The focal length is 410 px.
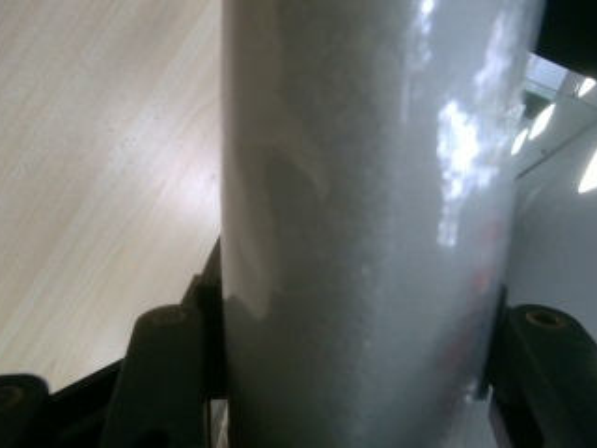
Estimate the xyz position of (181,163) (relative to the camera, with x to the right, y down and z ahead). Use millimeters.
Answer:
(-76, -39, 263)

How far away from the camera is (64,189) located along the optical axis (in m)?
0.196

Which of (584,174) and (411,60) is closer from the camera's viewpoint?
(411,60)

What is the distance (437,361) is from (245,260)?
0.036 m

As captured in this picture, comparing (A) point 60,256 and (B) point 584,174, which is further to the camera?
(B) point 584,174

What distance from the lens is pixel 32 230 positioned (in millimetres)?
190

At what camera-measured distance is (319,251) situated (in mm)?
60

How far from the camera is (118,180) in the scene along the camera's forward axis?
0.223 m

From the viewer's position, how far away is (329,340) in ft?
0.209

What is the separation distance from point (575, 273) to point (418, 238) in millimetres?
2907

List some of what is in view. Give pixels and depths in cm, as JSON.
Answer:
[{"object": "bag", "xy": [366, 224], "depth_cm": 5.9}]

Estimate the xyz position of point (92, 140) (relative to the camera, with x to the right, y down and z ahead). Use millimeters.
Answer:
(-101, -41, 198)

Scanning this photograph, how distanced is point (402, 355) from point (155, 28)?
0.670 ft

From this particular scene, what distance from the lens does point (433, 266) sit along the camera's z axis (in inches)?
2.48

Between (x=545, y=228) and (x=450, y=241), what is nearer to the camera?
(x=450, y=241)

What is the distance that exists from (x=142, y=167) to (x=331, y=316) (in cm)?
20.2

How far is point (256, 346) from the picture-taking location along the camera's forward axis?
69 millimetres

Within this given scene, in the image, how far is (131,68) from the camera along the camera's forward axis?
0.200 m
